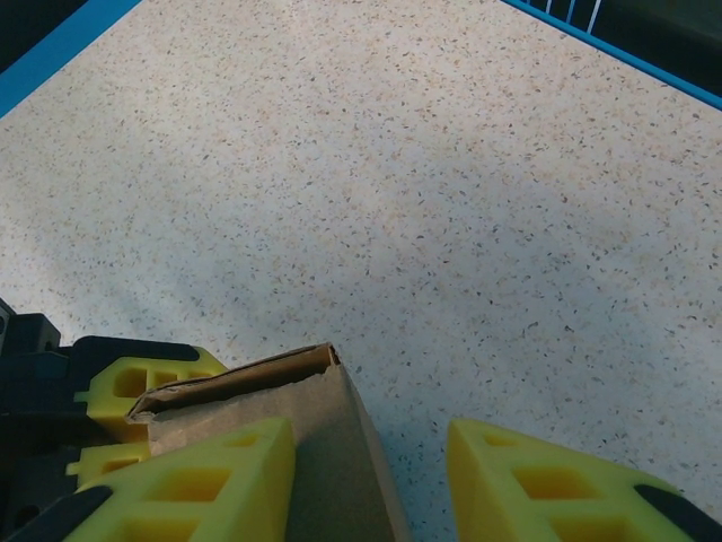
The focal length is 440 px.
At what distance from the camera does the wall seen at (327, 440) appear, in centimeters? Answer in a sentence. The wall seen at (327, 440) has a depth from the camera of 9.6 centimeters.
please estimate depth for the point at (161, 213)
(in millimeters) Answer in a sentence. The z-distance from the camera to the point at (161, 213) is 340 millimeters.
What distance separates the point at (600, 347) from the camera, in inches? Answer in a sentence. The range from the camera to the point at (600, 347) is 9.3 inches.
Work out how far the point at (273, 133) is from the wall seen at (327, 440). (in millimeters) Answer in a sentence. Measured in 3D, the distance from the point at (273, 133) to the wall seen at (327, 440) is 292 millimeters.
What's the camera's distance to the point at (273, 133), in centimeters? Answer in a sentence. Looking through the camera, the point at (273, 133) is about 34.1 centimeters away.
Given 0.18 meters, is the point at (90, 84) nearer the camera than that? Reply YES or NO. NO.
